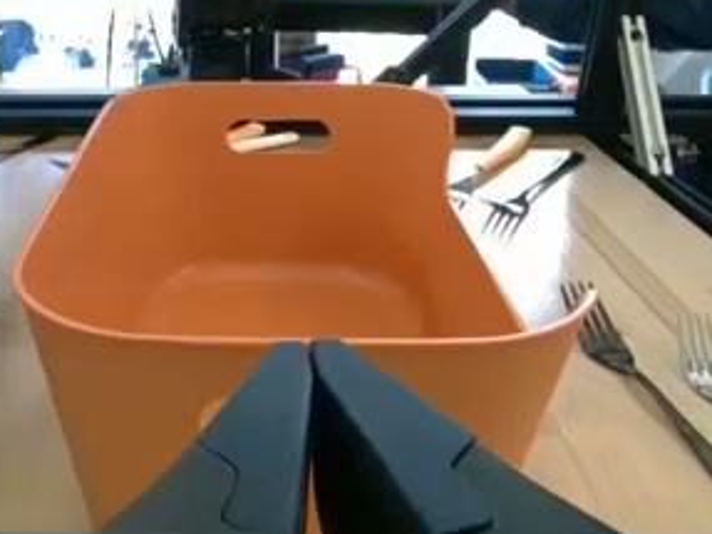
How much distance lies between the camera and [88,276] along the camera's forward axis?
1.164 feet

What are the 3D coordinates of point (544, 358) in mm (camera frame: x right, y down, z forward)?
(54, 26, 248)

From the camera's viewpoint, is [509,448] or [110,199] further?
[110,199]

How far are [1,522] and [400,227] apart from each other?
26.8 cm

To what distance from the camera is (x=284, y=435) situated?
0.250ft

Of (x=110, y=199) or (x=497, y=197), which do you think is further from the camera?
(x=497, y=197)

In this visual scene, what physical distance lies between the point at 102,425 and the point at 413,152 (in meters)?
0.265

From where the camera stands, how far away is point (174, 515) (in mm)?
60

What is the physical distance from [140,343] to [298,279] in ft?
0.878

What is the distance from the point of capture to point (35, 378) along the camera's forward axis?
0.387m

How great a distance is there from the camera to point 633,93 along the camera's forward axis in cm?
74.3

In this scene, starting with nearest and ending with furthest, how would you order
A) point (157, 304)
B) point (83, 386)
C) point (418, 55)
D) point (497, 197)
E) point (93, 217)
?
point (83, 386)
point (93, 217)
point (157, 304)
point (497, 197)
point (418, 55)

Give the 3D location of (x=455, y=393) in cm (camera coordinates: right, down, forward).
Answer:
(2.7, 3.6, 24.1)

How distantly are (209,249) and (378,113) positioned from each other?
13.0 centimetres

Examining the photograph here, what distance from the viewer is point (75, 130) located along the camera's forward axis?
0.718 metres

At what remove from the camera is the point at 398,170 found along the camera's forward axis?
1.526 ft

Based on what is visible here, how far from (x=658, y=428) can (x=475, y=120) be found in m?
0.442

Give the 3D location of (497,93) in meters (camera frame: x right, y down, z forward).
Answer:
(0.143, -0.181, 0.858)

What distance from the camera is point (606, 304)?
51.0 cm

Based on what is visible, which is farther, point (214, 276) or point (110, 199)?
point (214, 276)

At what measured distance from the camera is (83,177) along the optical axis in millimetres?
337

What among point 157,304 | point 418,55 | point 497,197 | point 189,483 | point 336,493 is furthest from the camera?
point 418,55

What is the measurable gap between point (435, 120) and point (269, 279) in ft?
0.443
